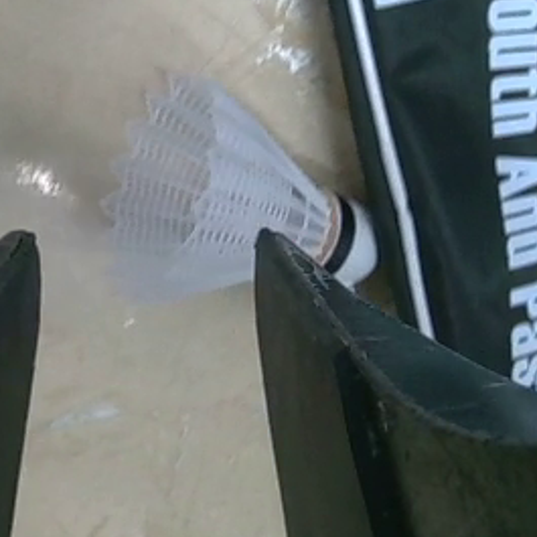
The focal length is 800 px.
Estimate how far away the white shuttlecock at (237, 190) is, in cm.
24.2
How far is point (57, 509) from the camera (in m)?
0.274
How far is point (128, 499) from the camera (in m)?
0.274
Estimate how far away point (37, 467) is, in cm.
26.9
